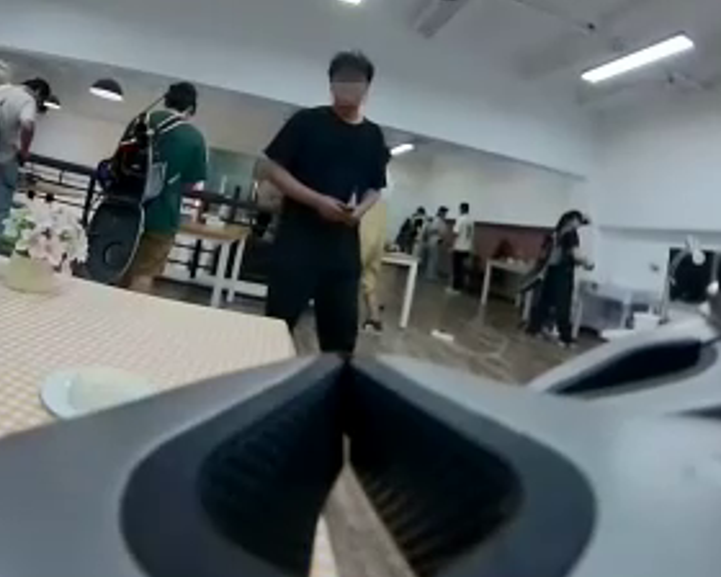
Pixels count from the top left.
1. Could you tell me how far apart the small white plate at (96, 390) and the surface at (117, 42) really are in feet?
13.6 ft
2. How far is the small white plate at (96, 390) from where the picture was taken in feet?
1.5 ft
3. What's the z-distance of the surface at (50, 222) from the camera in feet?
2.2 ft
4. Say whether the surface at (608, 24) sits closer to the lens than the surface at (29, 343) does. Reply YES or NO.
NO
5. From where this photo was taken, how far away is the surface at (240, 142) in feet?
16.2 ft
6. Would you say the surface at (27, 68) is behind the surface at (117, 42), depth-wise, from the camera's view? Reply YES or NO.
YES
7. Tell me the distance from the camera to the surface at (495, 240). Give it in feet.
19.6 ft
